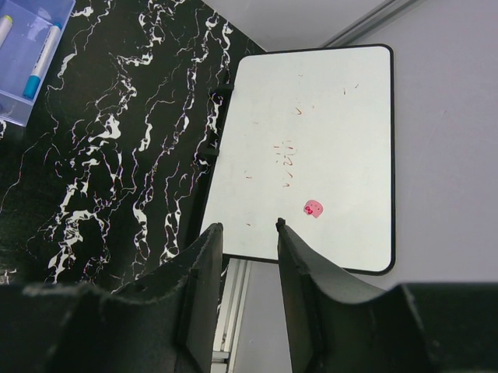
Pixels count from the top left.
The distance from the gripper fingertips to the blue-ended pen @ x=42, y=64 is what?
about 43 cm
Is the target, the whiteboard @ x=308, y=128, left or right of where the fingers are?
right
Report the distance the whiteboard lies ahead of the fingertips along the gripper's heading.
about 34 cm
